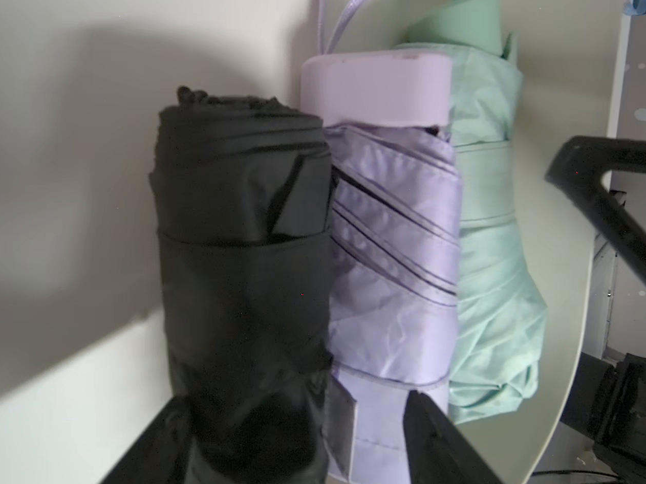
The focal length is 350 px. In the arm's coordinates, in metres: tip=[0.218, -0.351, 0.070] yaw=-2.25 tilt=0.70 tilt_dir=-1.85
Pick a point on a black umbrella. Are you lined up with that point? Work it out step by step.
Black umbrella: at (241, 232)
Going straight down, the gripper lands at: (220, 326)
Gap right in the image ≈ -0.015 m (as if seen from straight overhead; perspective puts the point's pixel right of the landing spot)
Gap up in the image ≈ 0.050 m
Image right, in the arm's axes = (cos(yaw), sin(yaw)) = (cos(-2.25), sin(-2.25)) = (-0.628, -0.778)
Image up, in the arm's axes = (-sin(yaw), cos(yaw)) = (0.778, -0.628)
Move = gap right × image right + gap up × image up = -0.015 × (-0.628, -0.778) + 0.050 × (0.778, -0.628) = (0.048, -0.020) m
New position = tip + move = (0.218, -0.351) + (0.048, -0.020) = (0.266, -0.371) m
Distance to move = √(0.048² + (-0.020)²) = 0.052 m
Lined up (within 0.02 m)? 0.052 ≥ 0.02, so no
